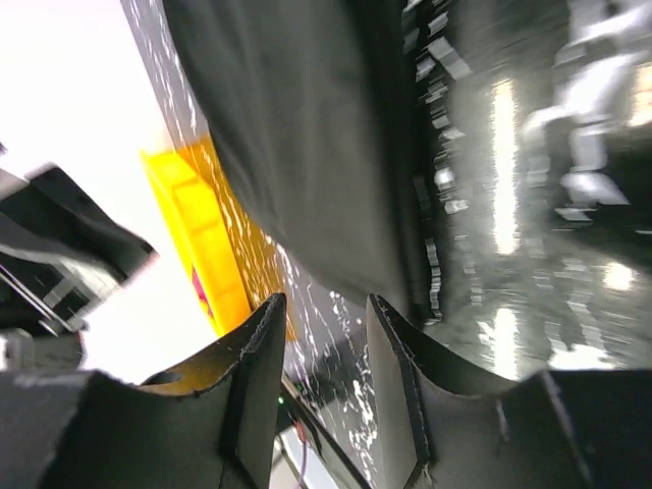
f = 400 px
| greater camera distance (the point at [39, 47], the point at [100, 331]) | the point at [100, 331] |
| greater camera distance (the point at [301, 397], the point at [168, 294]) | the point at [168, 294] |
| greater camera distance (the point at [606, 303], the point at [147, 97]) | the point at [147, 97] |
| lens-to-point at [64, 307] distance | 11 in |
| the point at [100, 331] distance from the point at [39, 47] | 21 in |
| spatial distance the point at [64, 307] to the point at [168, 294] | 24 in |
